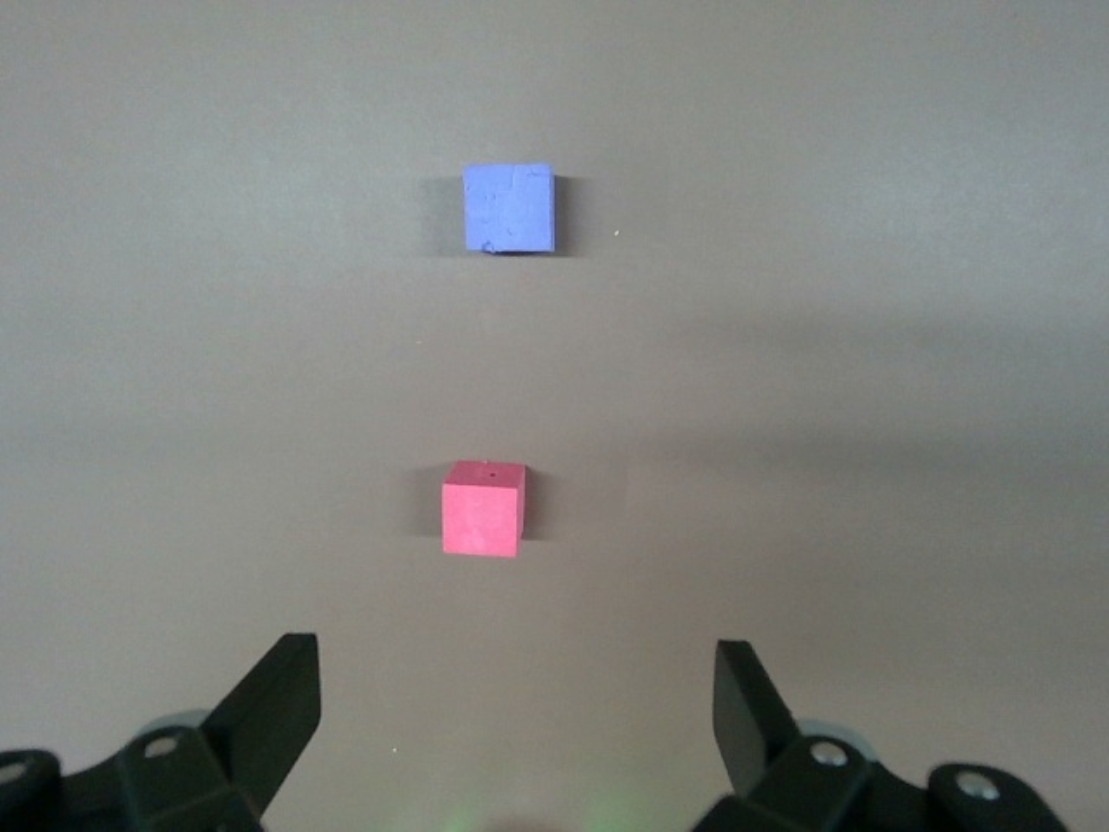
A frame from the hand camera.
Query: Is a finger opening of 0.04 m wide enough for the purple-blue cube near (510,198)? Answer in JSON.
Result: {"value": false}
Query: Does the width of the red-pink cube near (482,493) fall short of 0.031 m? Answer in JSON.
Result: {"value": false}
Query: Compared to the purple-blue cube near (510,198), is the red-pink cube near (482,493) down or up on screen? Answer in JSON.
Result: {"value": "down"}
